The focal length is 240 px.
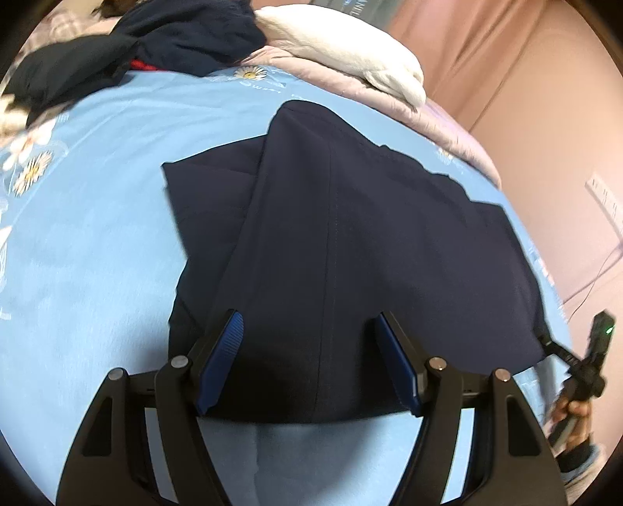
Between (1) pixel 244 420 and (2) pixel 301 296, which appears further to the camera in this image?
(2) pixel 301 296

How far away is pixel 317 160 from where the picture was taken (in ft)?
0.68

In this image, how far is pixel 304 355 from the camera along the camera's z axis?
0.12 m

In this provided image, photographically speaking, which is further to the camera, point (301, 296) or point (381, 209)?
point (381, 209)

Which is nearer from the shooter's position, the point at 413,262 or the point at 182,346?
the point at 182,346

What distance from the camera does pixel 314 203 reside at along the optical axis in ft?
0.60

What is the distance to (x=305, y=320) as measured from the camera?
133 mm

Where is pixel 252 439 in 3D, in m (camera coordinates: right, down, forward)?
(-0.030, 0.094, 0.093)

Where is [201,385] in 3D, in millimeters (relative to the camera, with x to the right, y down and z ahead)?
(-35, 42, 63)

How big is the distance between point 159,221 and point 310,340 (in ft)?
0.45

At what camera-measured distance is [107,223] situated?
13.3 cm

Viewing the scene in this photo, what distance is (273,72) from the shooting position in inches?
19.57

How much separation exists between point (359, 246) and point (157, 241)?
0.482 feet

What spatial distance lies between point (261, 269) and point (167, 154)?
0.17 meters

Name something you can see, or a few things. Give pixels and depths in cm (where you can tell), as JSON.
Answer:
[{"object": "folded navy garment", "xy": [351, 234], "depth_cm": 17.7}, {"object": "bed", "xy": [97, 241]}]

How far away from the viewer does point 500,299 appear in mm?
212

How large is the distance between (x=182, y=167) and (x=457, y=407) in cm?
22.8

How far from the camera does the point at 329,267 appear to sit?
0.514ft
